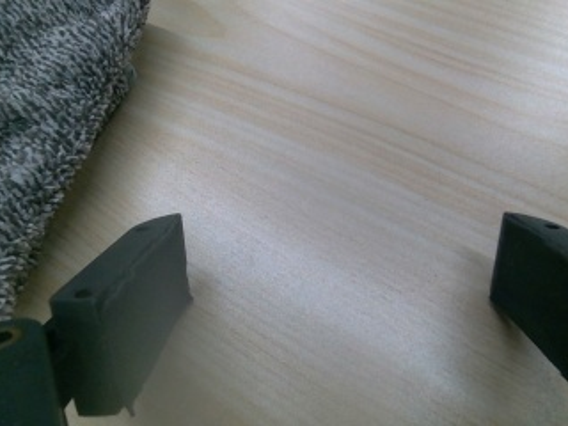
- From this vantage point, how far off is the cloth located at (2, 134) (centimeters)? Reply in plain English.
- In camera coordinates, the cloth located at (2, 134) has a depth of 9.8cm.
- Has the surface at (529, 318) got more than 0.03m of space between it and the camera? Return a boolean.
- True
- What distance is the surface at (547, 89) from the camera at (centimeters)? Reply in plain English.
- Measured from the camera, the surface at (547, 89) is 13.0cm away.
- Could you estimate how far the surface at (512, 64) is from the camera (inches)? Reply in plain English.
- The z-distance from the camera to the surface at (512, 64) is 5.4in.
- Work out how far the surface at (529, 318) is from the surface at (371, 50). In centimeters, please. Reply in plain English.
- A string stretched from the surface at (529, 318) to the surface at (371, 50) would measure 10.9cm.
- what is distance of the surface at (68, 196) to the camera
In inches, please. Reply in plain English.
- Looking through the camera, the surface at (68, 196) is about 4.8in away.
